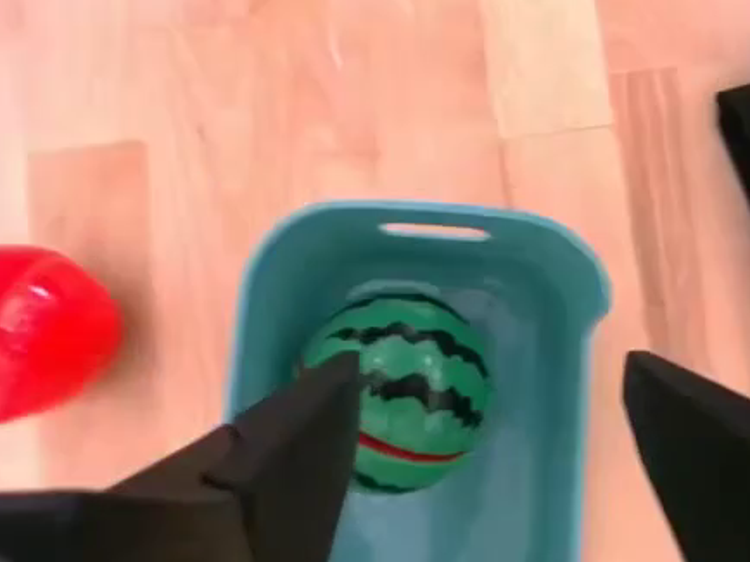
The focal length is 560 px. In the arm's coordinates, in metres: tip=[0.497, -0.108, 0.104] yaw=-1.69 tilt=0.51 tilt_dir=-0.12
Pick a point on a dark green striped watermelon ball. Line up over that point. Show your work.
Dark green striped watermelon ball: pixel (393, 391)
Going straight down, the gripper lands at: (482, 378)
Offset right in the picture ~ -0.025 m
Offset up in the picture ~ -0.004 m
Picture right, in the arm's axes = (cos(yaw), sin(yaw)) = (cos(-1.69), sin(-1.69)) = (-0.119, -0.993)
Picture up, in the arm's axes = (-sin(yaw), cos(yaw)) = (0.993, -0.119)
Move = offset right * picture right + offset up * picture up = -0.025 * (-0.119, -0.993) + (-0.004) * (0.993, -0.119) = (-0.001, 0.025) m
Goal = tip + move = (0.497, -0.108) + (-0.001, 0.025) = (0.496, -0.083) m
Length of the move = sqrt((-0.001)**2 + 0.025**2) = 0.025 m
Lined up already (within 0.02 m)? 0.025 >= 0.02, so no
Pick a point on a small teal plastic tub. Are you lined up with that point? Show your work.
Small teal plastic tub: pixel (555, 270)
Going straight down, the gripper lands at: (482, 378)
Offset right in the picture ~ 0.023 m
Offset up in the picture ~ 0.032 m
Picture right, in the arm's axes = (cos(yaw), sin(yaw)) = (cos(-1.69), sin(-1.69)) = (-0.119, -0.993)
Picture up, in the arm's axes = (-sin(yaw), cos(yaw)) = (0.993, -0.119)
Move = offset right * picture right + offset up * picture up = 0.023 * (-0.119, -0.993) + 0.032 * (0.993, -0.119) = (0.029, -0.027) m
Goal = tip + move = (0.497, -0.108) + (0.029, -0.027) = (0.526, -0.135) m
Length of the move = sqrt(0.029**2 + (-0.027)**2) = 0.040 m
Lined up (within 0.02 m)? 0.040 >= 0.02, so no
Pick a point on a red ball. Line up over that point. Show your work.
Red ball: pixel (4, 329)
Going straight down, the gripper lands at: (482, 378)
Offset right in the picture ~ -0.141 m
Offset up in the picture ~ 0.013 m
Picture right, in the arm's axes = (cos(yaw), sin(yaw)) = (cos(-1.69), sin(-1.69)) = (-0.119, -0.993)
Picture up, in the arm's axes = (-sin(yaw), cos(yaw)) = (0.993, -0.119)
Move = offset right * picture right + offset up * picture up = -0.141 * (-0.119, -0.993) + 0.013 * (0.993, -0.119) = (0.030, 0.138) m
Goal = tip + move = (0.497, -0.108) + (0.030, 0.138) = (0.527, 0.030) m
Length of the move = sqrt(0.030**2 + 0.138**2) = 0.141 m
Lined up already (within 0.02 m)? 0.141 >= 0.02, so no
